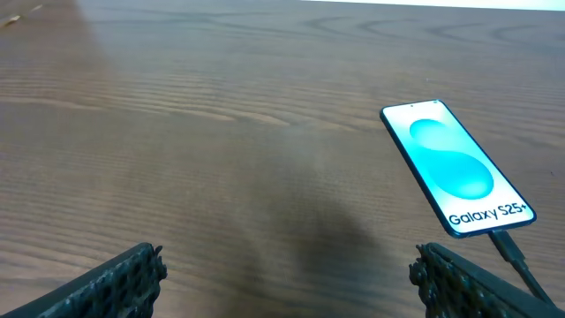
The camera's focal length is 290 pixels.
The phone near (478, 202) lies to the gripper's right.
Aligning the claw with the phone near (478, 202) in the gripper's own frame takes 162 mm right and 65 mm down.
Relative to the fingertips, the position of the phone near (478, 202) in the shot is higher.
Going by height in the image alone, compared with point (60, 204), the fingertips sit lower.
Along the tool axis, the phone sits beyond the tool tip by 127 mm.
